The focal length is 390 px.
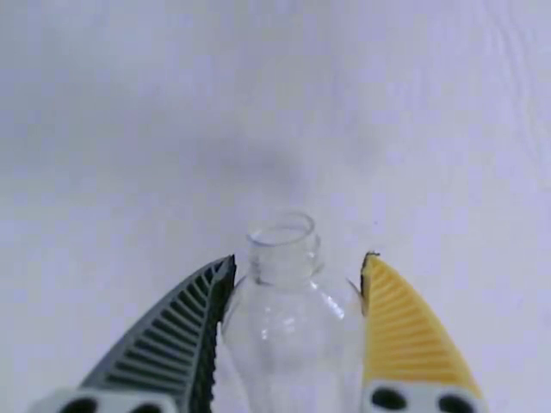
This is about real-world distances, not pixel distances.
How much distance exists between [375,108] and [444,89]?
0.101 feet

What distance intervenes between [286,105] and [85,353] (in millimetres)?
155

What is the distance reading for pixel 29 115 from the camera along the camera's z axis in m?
0.185

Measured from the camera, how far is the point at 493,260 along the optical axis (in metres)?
0.180

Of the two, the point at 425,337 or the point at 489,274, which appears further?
the point at 489,274

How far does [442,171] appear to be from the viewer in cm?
17.5

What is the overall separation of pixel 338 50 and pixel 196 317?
130 millimetres

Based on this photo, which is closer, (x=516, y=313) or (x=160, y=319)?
(x=160, y=319)

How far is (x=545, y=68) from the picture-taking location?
172mm

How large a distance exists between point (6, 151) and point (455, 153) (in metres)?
0.210

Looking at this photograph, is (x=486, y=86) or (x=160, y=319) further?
(x=486, y=86)

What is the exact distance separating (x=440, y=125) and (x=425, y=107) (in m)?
0.010

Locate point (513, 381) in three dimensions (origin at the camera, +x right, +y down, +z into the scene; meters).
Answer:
(0.113, 0.082, 0.185)

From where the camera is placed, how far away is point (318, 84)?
172mm

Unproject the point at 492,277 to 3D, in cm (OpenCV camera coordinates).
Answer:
(10.2, 3.2, 18.4)

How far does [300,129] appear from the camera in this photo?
17.4cm

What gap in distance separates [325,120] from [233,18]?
0.197ft

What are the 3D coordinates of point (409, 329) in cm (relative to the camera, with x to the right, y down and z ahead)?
(3.2, 2.9, 9.4)

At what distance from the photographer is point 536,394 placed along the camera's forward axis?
7.31 inches

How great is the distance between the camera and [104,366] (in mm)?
83

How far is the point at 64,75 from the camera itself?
0.183m
